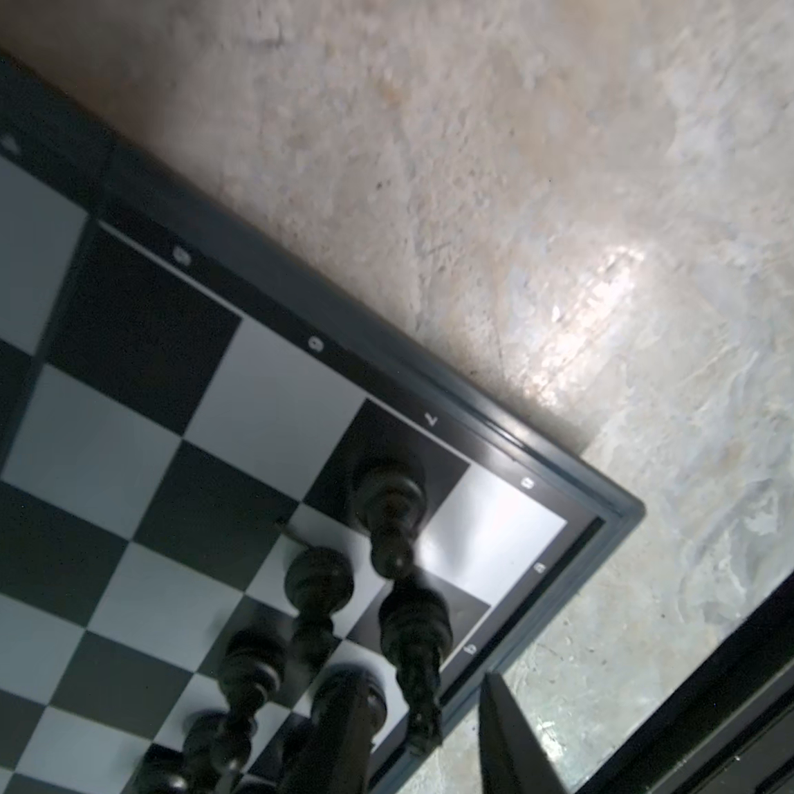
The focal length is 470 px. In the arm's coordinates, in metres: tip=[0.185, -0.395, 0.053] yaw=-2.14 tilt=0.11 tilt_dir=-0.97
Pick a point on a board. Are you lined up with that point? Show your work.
Board: at (73, 390)
Going straight down, the gripper lands at: (416, 683)
Error right in the image ~ -0.066 m
Error up in the image ~ 0.054 m
Image right, in the arm's axes = (cos(yaw), sin(yaw)) = (cos(-2.14), sin(-2.14)) = (-0.539, -0.842)
Image up, in the arm's axes = (-sin(yaw), cos(yaw)) = (0.842, -0.539)
Move = error right * image right + error up * image up = -0.066 * (-0.539, -0.842) + 0.054 * (0.842, -0.539) = (0.081, 0.026) m
Target = tip + move = (0.185, -0.395) + (0.081, 0.026) = (0.266, -0.369) m
Distance to move = sqrt(0.081**2 + 0.026**2) = 0.085 m
Lined up (within 0.02 m)? 0.085 >= 0.02, so no
